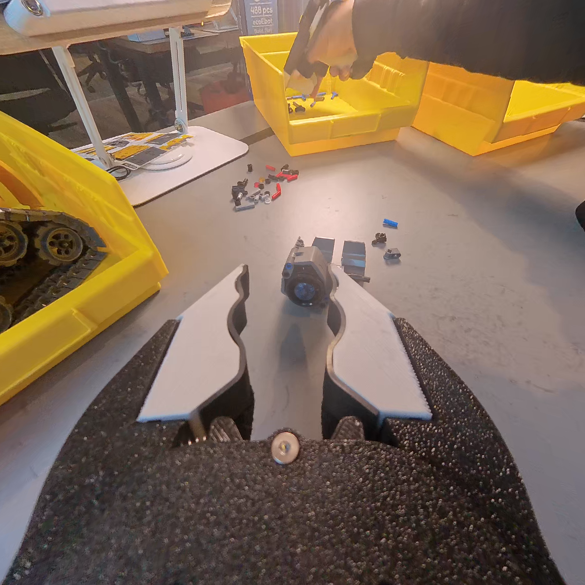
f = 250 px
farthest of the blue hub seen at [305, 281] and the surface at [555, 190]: the surface at [555, 190]
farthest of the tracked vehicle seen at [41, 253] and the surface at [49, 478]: the tracked vehicle seen at [41, 253]
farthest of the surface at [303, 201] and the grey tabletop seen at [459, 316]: the surface at [303, 201]
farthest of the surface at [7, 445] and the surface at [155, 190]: the surface at [155, 190]
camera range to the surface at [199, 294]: 22.6 centimeters
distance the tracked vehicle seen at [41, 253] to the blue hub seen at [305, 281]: 22.6 centimeters
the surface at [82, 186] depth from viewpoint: 19.4 centimeters
